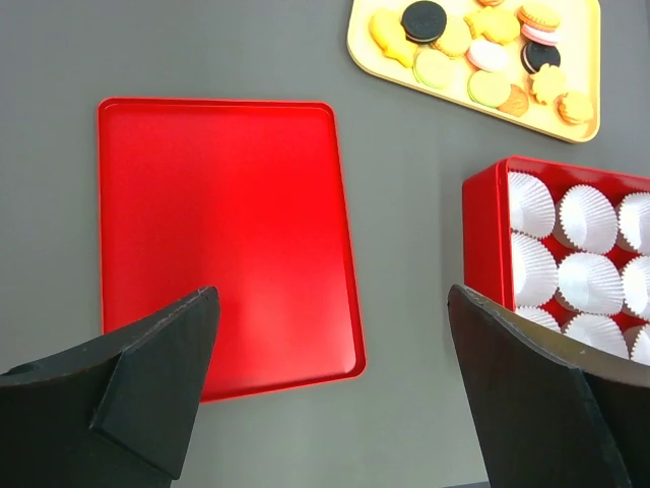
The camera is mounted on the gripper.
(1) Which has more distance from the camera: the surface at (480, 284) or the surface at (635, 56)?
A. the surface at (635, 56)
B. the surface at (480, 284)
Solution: A
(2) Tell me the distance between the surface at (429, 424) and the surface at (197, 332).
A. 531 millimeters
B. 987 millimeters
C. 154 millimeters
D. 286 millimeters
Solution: D
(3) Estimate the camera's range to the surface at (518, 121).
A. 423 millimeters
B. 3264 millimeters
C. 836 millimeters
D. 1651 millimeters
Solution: A
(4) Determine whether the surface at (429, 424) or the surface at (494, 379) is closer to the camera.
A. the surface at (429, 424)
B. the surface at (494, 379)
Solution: B
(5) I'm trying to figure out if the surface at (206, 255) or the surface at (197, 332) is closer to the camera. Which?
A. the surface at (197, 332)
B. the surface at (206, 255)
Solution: A
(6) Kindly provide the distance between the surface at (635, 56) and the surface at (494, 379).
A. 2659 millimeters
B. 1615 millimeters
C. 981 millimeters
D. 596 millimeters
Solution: D
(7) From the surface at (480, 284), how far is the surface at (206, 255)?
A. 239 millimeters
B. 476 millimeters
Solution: A
